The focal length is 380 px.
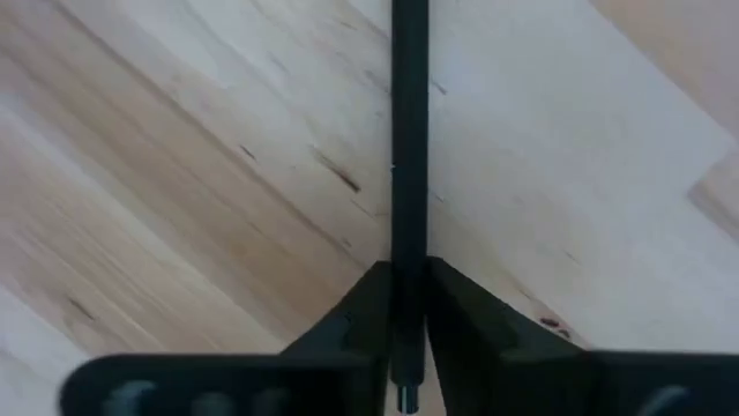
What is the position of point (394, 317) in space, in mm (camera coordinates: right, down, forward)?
(3, 19, 67)

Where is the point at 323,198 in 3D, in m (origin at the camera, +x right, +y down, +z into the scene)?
(-0.015, -0.003, 0.106)

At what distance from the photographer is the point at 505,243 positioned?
10.9 centimetres

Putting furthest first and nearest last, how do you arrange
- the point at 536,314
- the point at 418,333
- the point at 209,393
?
the point at 536,314 > the point at 418,333 > the point at 209,393

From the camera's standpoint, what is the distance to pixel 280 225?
10.7 cm

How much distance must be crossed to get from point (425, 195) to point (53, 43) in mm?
106

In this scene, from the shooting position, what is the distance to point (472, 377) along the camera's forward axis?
6.2 cm

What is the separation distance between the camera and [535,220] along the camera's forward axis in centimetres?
10.8

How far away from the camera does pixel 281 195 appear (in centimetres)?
10.6

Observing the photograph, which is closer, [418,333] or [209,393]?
[209,393]

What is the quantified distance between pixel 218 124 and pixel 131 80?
0.025 m

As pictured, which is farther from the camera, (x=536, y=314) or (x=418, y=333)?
(x=536, y=314)

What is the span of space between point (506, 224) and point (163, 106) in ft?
0.331

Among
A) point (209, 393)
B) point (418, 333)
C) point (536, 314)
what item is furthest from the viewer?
point (536, 314)

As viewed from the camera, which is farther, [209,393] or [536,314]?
[536,314]

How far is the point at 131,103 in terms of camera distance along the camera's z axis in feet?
0.329

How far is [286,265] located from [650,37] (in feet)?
0.390

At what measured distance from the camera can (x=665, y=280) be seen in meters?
0.111

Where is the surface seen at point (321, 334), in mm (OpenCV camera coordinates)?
(-9, 21, 62)

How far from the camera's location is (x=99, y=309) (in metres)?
0.110

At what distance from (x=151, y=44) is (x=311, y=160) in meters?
0.051

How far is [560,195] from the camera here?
4.21 inches

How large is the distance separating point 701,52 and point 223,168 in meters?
0.135
